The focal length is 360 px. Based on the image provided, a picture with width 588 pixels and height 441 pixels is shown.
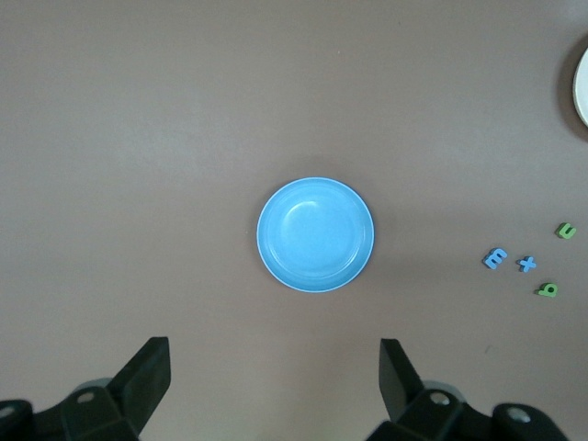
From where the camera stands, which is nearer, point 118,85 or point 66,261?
point 118,85

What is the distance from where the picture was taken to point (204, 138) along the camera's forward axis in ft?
2.015

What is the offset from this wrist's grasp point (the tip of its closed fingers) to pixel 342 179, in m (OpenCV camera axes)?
(0.090, -0.141, 0.460)

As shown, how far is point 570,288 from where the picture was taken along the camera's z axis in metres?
0.651

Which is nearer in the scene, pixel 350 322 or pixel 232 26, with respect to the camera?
pixel 232 26

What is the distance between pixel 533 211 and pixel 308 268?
41.6cm

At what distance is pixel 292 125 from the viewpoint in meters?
0.612

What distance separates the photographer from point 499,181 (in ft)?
2.050

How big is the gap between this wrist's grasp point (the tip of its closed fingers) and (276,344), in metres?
0.525

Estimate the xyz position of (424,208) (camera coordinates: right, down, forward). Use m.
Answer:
(0.225, -0.029, 0.630)

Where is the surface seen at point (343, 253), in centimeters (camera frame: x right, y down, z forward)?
(8.2, 5.1, 63.4)

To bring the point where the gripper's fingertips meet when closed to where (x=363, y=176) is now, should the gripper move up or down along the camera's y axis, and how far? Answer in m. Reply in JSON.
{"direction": "up", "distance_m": 0.145}

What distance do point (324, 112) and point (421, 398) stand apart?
0.559m

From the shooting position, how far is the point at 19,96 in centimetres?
60.3

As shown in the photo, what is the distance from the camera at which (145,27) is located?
59.0 cm

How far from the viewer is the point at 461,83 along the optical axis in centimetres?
60.3

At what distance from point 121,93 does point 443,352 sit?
74.2 cm

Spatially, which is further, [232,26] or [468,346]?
[468,346]

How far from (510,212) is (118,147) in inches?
27.57

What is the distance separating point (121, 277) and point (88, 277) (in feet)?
0.200

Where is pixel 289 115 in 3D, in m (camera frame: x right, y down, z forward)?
(-0.012, -0.187, 0.610)

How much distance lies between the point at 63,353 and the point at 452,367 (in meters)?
0.735

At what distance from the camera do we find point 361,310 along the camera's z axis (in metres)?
0.655

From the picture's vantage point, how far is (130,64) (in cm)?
59.8

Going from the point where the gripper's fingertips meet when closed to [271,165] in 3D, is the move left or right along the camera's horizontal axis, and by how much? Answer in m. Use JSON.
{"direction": "left", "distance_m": 0.034}
